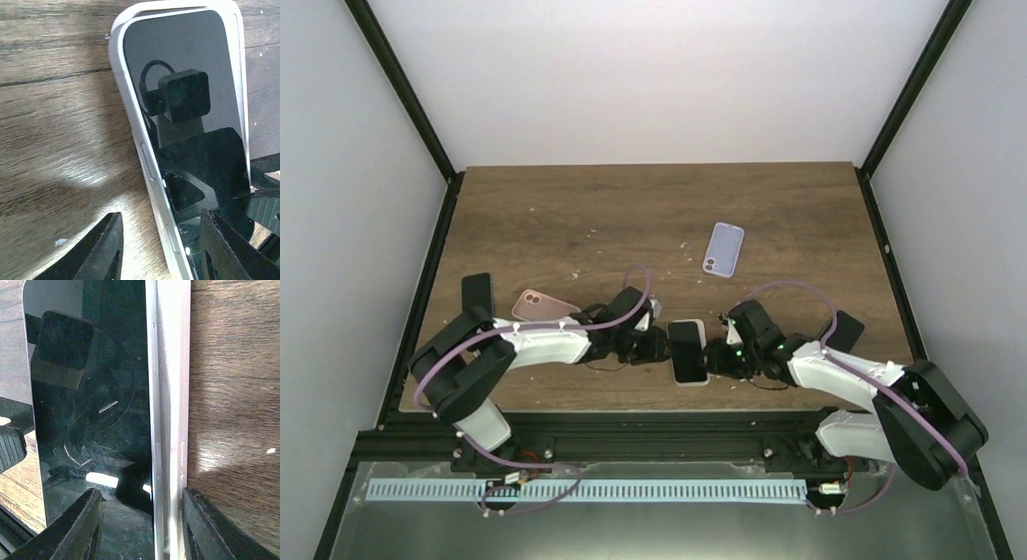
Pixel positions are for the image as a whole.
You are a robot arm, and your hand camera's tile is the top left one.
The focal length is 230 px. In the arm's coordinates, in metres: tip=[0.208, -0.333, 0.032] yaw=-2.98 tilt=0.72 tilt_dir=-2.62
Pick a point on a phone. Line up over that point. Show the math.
Phone: pixel (186, 93)
Spot straight below the gripper: (130, 204)
Error right in the picture ≈ 0.022 m
Error up in the picture ≈ 0.054 m
Picture right, in the arm's axes = (cos(yaw), sin(yaw)) = (cos(-2.98), sin(-2.98)) = (-0.987, -0.161)
Picture up, in the arm's axes = (-sin(yaw), cos(yaw)) = (0.161, -0.987)
Move = error right × picture right + error up × picture up = 0.022 × (-0.987, -0.161) + 0.054 × (0.161, -0.987) = (-0.013, -0.057) m
Target = tip + move = (0.208, -0.333) + (-0.013, -0.057) = (0.195, -0.390) m
Length of the move = √((-0.013)² + (-0.057)²) = 0.058 m
Lined up to begin with (within 0.02 m)? 0.058 ≥ 0.02, so no
